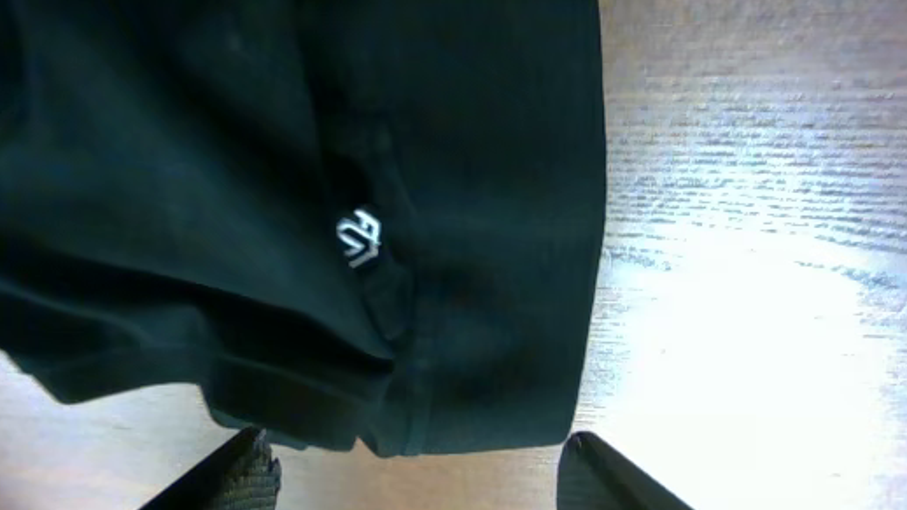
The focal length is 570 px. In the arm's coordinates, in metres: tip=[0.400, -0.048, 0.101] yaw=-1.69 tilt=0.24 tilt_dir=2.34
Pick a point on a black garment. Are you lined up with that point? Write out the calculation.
Black garment: at (149, 100)
Where the gripper would land: (463, 195)
Offset right in the picture: about -0.069 m
Offset up in the picture: about 0.037 m
Picture right, in the arm's axes = (cos(yaw), sin(yaw)) = (cos(-1.69), sin(-1.69)) = (-0.119, -0.993)
Picture up, in the arm's axes = (-sin(yaw), cos(yaw)) = (0.993, -0.119)
Move = offset right * picture right + offset up * picture up = -0.069 * (-0.119, -0.993) + 0.037 * (0.993, -0.119) = (0.045, 0.064) m
Target = tip + move = (0.400, -0.048) + (0.045, 0.064) = (0.445, 0.016) m
Length of the move = sqrt(0.045^2 + 0.064^2) = 0.078 m
Lined up (within 0.02 m)? 0.078 >= 0.02, so no
